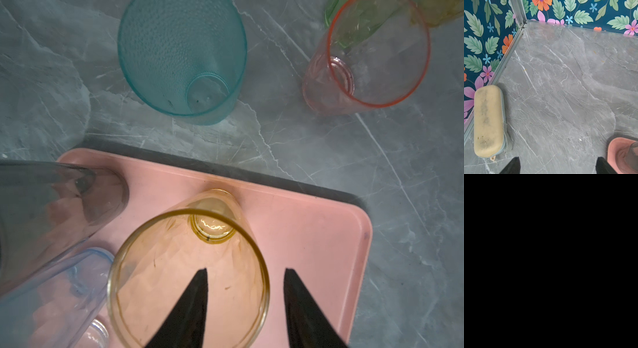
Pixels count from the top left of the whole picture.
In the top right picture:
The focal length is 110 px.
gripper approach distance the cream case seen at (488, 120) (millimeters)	169
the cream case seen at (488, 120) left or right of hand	left
